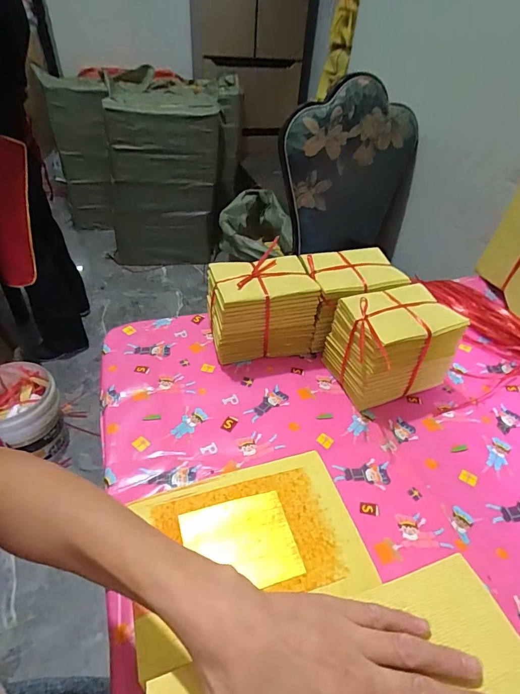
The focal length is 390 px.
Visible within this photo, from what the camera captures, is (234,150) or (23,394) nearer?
(23,394)

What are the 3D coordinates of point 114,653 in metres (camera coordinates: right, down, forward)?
(-0.138, 0.289, 0.371)

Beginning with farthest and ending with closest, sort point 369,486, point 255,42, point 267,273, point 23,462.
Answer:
point 255,42 → point 267,273 → point 369,486 → point 23,462

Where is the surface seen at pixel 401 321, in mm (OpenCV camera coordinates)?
(202, -36, 561)

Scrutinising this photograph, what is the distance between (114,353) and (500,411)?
0.637 m

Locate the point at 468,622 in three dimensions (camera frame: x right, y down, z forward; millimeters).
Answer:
(140, 184, 263)

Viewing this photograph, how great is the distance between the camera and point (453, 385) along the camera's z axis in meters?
0.663

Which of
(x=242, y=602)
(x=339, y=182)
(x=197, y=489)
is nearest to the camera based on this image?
(x=242, y=602)

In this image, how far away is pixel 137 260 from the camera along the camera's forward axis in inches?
86.96

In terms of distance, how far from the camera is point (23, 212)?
138.0cm

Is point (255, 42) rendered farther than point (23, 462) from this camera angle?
Yes

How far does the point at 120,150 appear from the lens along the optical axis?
1.939 metres

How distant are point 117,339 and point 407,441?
0.505 m

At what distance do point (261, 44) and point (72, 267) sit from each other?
1.528 m

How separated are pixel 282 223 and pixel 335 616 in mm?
1429

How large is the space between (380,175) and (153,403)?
3.435 feet

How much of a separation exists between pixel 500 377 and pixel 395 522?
0.358 m

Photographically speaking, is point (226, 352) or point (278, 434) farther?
point (226, 352)

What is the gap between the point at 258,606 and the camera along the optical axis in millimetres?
232

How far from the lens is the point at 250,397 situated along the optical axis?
0.615 meters

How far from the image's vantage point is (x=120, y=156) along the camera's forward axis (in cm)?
197.5

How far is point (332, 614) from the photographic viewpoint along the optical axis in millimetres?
247

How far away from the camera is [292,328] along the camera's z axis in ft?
2.112
